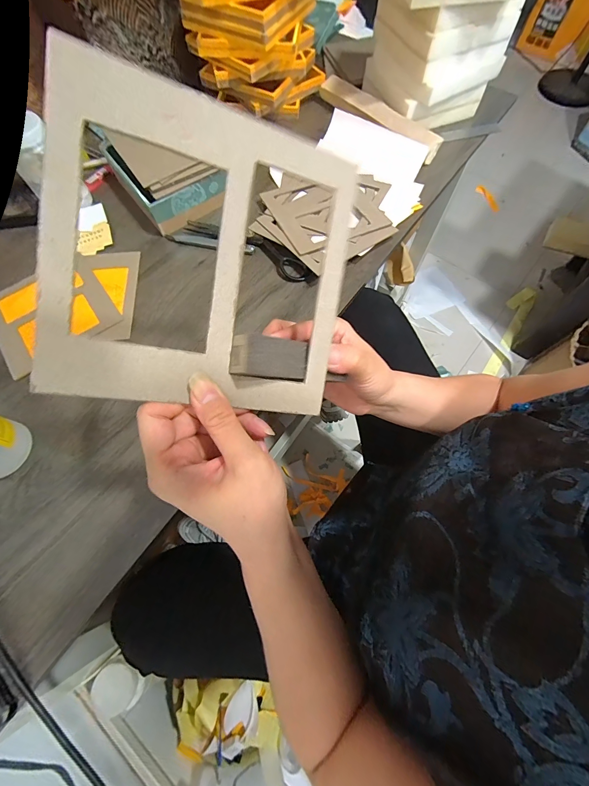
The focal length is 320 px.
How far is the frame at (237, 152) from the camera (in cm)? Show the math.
Endpoints: (56, 30), (56, 395)
Real size ~ 21.7 cm
Apparent size = 395 - 30 = 365 px
Distance = focal length * real size / apparent size = 320 * 21.7 / 365 = 19.0 cm
